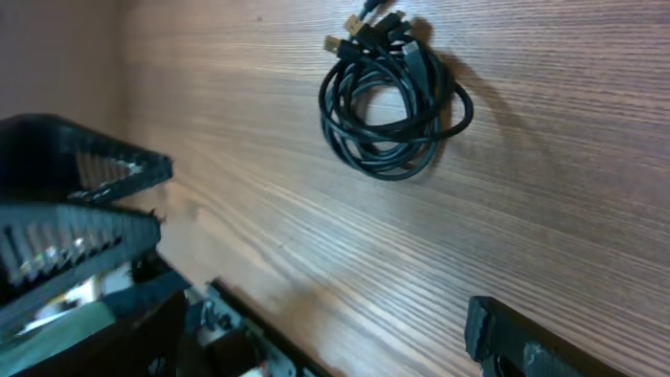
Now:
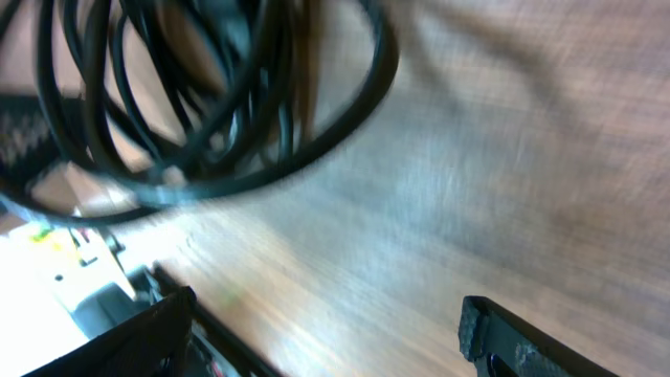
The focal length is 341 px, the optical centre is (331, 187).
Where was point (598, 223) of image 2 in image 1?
[571, 191]
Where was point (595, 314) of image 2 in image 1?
[572, 236]
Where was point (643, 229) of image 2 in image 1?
[586, 192]
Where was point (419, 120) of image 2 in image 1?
[499, 151]
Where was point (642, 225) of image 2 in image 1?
[586, 190]
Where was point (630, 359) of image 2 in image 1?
[587, 258]
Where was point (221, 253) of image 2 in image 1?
[318, 250]
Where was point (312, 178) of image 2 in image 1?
[429, 183]
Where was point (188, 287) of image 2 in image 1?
[250, 297]
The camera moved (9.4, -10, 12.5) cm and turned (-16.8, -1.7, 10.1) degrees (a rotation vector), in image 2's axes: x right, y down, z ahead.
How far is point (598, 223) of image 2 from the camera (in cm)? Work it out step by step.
Match in image 1: (571, 191)
Lens distortion: small
With the camera's turn undone = (571, 191) rotated by (16.8, 1.7, -10.1) degrees = (589, 40)
Disparity in y = 40 - 223 = -183 px
Pixels from centre = 40 - 187 = -147 px
Depth = (focal length * move down - pixels from centre * move ahead) / disparity = (341 * (-10) - (-147) * 12.5) / (-183) = (-3410 - (-1837.5)) / (-183) = -1572.5 / (-183) = 8.6 cm
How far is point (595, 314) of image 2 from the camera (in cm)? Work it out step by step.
Match in image 1: (572, 236)
Lens distortion: small
With the camera's turn undone = (572, 236) rotated by (16.8, 1.7, -10.1) degrees = (589, 90)
Disparity in y = 90 - 314 = -224 px
Pixels from centre = 90 - 187 = -97 px
Depth = (focal length * move down - pixels from centre * move ahead) / disparity = (341 * (-10) - (-97) * 12.5) / (-224) = (-3410 - (-1212.5)) / (-224) = -2197.5 / (-224) = 9.8 cm
